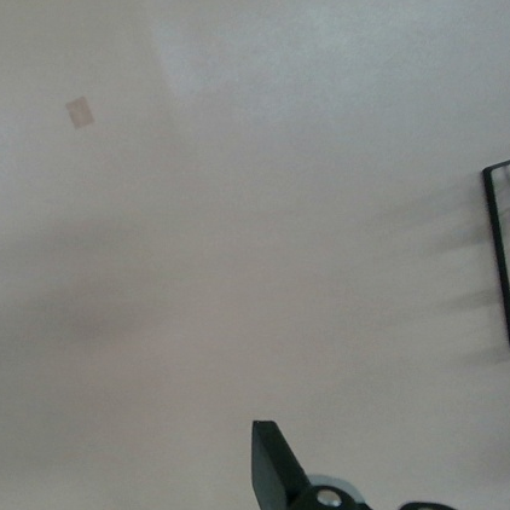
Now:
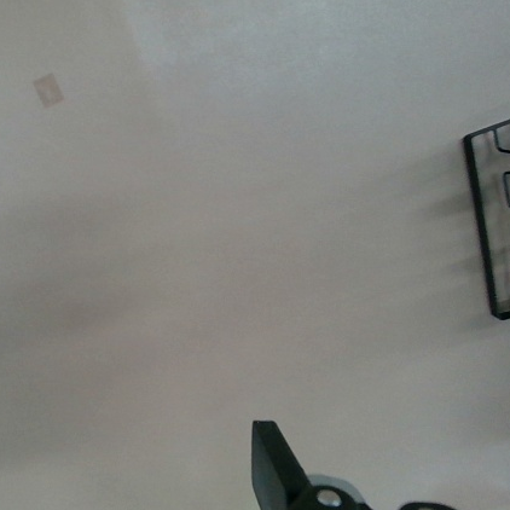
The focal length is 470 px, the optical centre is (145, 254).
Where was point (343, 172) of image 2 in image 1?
[362, 199]
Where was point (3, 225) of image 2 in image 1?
[30, 238]
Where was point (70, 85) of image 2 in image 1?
[100, 108]
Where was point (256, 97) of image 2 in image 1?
[278, 125]
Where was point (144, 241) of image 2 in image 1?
[164, 259]
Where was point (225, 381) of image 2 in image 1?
[238, 400]
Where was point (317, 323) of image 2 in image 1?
[332, 347]
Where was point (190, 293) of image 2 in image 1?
[207, 311]
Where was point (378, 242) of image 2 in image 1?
[395, 269]
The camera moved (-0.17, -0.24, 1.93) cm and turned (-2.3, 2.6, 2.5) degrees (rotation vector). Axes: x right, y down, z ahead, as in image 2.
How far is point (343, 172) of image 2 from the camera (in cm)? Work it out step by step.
Match in image 1: (362, 199)
Lens distortion: small
Without the rotation = (362, 199) rotated by (2.3, -2.6, -2.5) degrees = (335, 172)
Shift in x = 335 - 343 = -8 px, too small to triangulate
Depth ~ 51.2 cm
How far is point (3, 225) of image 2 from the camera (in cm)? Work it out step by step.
Match in image 1: (30, 238)
Lens distortion: small
Without the rotation = (30, 238) rotated by (2.3, -2.6, -2.5) degrees = (6, 224)
Shift in x = 6 - 3 = 3 px, too small to triangulate
Depth ~ 53.8 cm
